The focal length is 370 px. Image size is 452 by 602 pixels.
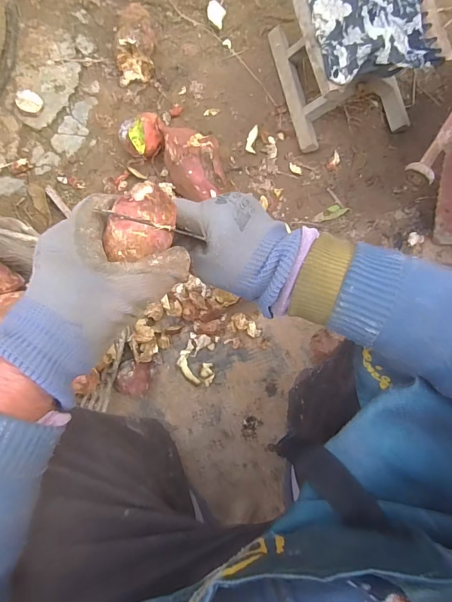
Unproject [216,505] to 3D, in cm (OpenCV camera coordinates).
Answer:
(-1.7, 35.4, 64.2)

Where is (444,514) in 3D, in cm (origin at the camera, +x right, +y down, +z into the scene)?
(17.7, 17.4, 30.2)

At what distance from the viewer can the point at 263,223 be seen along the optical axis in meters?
0.29

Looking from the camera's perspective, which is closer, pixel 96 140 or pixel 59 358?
pixel 59 358

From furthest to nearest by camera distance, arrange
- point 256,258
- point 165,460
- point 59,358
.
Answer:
point 165,460
point 256,258
point 59,358

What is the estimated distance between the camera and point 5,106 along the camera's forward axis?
753 millimetres

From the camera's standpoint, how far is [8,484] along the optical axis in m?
0.22

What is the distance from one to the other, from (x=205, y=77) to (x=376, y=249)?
70.5 cm

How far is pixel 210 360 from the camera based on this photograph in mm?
697

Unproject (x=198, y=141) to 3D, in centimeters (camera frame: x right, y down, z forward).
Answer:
(-5.2, -29.9, 69.7)

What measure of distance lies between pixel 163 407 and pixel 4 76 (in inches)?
29.18

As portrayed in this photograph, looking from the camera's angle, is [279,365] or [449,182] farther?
[279,365]

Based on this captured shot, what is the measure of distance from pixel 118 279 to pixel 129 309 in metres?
0.02

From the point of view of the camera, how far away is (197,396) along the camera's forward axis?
686 mm

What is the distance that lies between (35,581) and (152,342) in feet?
1.44

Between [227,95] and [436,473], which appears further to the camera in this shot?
[227,95]

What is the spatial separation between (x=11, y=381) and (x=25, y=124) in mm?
728

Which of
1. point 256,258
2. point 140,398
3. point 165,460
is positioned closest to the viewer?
point 256,258

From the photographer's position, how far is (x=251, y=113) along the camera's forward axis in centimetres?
79.5

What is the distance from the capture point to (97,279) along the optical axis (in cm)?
23.2

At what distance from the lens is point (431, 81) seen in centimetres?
78.5

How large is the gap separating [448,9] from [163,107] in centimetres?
64.6

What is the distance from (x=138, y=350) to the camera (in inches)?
26.86
